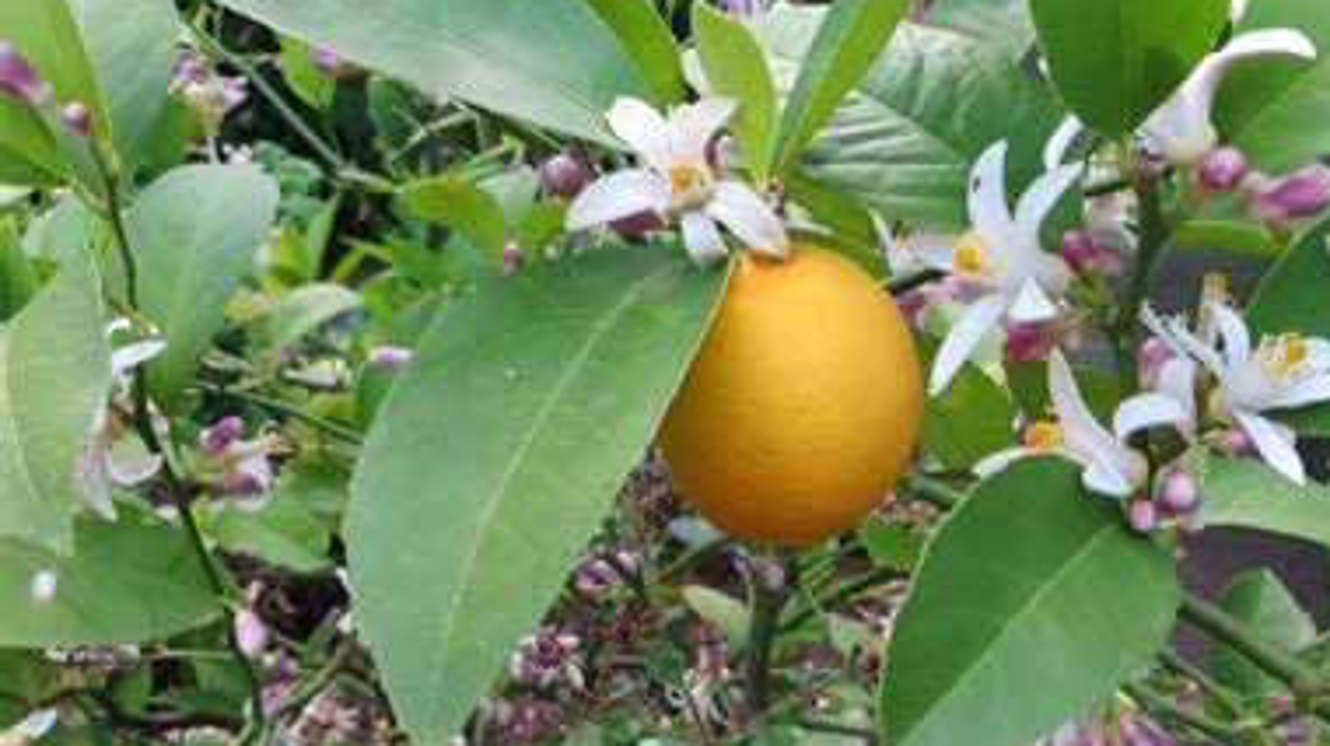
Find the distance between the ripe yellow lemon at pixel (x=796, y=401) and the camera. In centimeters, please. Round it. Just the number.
41

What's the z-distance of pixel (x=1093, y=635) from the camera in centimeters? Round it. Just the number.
41

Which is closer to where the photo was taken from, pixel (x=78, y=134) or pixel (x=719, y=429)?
pixel (x=719, y=429)

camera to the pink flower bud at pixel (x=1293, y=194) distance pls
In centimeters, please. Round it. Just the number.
44

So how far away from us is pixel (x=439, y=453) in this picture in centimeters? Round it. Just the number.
39

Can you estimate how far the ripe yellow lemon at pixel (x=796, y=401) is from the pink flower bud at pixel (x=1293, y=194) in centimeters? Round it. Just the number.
11

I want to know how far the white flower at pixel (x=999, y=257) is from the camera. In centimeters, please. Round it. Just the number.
43

